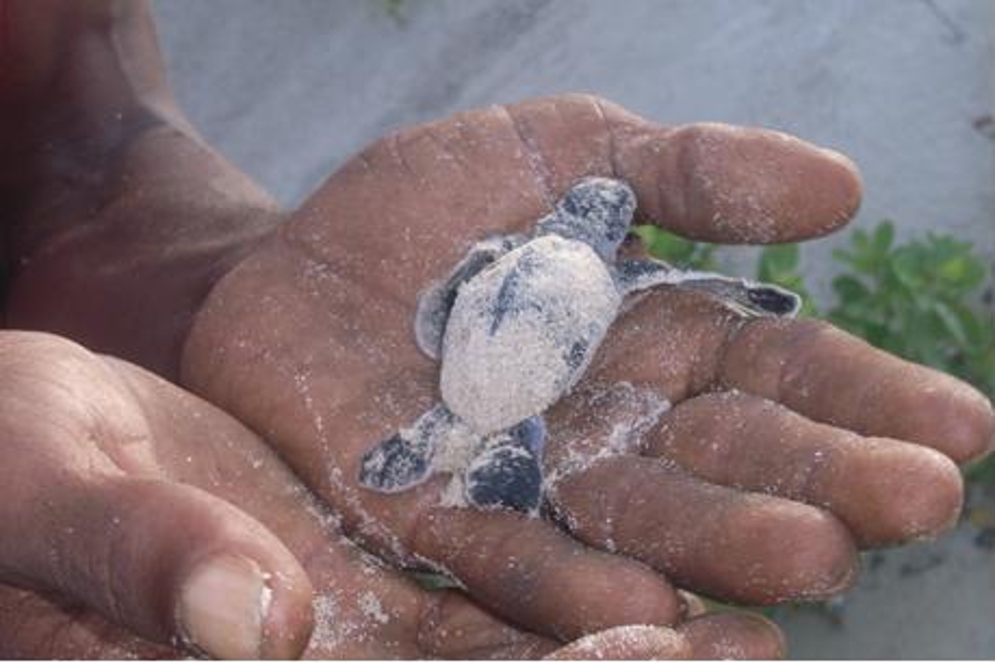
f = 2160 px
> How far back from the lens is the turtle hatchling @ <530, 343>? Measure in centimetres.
43.4
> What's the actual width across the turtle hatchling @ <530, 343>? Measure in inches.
1.3
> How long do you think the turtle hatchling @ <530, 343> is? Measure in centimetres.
7.8
